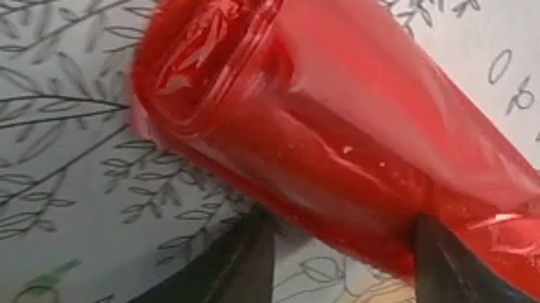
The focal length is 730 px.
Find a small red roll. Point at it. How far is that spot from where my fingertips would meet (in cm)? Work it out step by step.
Where the fingertips would meet: at (341, 233), depth ≈ 14.9 cm
Small red roll: at (278, 78), depth ≈ 11.1 cm
Forward = object depth - fingertip depth = 11.1 - 14.9 = -3.8 cm
Right of the fingertips ≈ -0.9 cm
Down from the fingertips ≈ -2.8 cm
Straight-line distance = √(forward² + right² + down²) = √((-3.8)² + (-0.9)² + (-2.8)²) = 4.8 cm
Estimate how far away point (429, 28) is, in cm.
15.0
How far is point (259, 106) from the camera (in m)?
0.111
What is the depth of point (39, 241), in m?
0.128
